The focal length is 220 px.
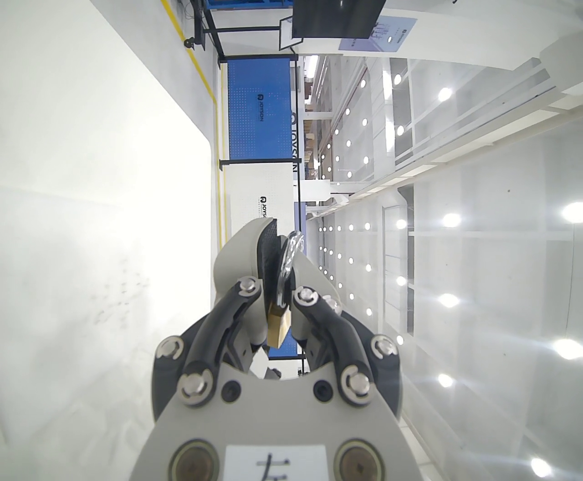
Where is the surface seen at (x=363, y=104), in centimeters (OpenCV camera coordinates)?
(289.6, -493.2, 770.1)

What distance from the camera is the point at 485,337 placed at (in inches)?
201.60

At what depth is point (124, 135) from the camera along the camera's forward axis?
27.6cm

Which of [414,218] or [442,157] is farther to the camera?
[414,218]

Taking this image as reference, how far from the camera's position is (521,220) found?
14.079 feet

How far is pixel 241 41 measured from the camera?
2838 millimetres

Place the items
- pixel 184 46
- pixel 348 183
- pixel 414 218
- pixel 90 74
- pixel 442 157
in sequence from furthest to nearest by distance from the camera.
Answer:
pixel 348 183 → pixel 414 218 → pixel 442 157 → pixel 184 46 → pixel 90 74

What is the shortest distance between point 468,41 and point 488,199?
367.9 cm

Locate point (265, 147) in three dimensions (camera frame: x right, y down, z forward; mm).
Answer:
(-261, -1379, 3206)

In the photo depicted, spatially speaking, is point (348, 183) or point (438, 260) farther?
point (348, 183)

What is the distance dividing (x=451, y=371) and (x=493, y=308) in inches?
94.94

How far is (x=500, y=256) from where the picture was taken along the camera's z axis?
4.746 metres

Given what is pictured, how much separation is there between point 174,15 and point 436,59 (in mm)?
3674

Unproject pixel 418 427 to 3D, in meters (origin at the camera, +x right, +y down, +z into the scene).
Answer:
(4.710, 6.509, 7.117)

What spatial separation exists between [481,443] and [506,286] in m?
4.466

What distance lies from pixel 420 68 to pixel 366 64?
2164mm

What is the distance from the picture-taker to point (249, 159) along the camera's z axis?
10.600ft

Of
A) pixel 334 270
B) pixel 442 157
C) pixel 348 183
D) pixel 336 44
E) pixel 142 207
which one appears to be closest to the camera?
pixel 142 207

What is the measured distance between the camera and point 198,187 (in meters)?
0.542

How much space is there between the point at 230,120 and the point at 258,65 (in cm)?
91.7

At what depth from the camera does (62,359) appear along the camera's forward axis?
19.1 cm

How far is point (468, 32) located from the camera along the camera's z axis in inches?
97.84

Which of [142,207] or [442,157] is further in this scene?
[442,157]
